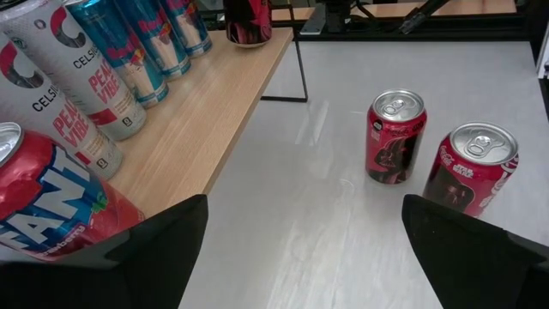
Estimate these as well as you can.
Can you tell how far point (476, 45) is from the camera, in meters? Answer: 0.524
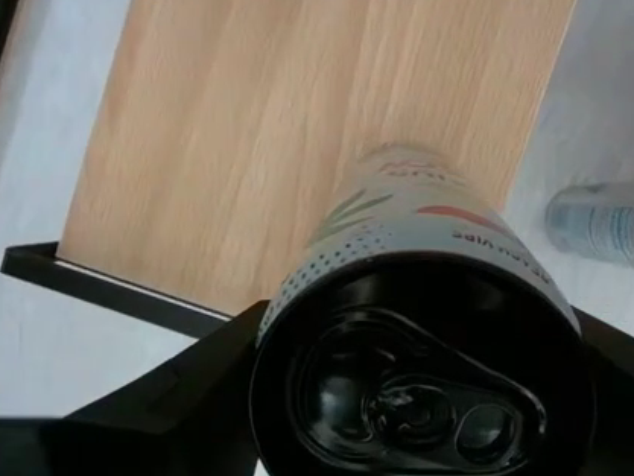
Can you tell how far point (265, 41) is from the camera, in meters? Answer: 0.226
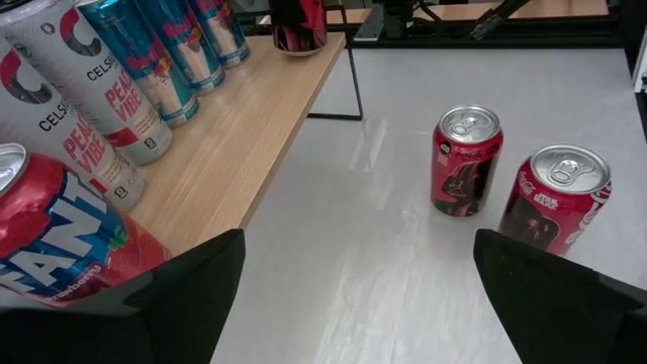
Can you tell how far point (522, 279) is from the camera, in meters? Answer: 0.082
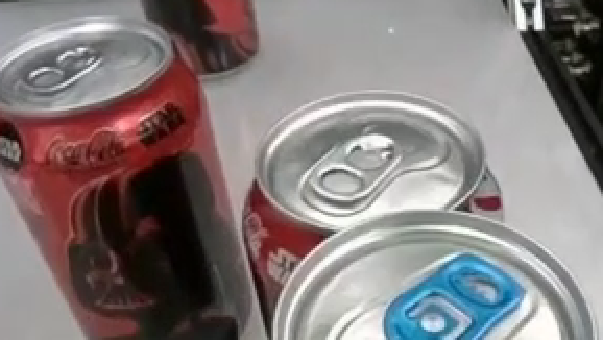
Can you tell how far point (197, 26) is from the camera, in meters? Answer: 0.407
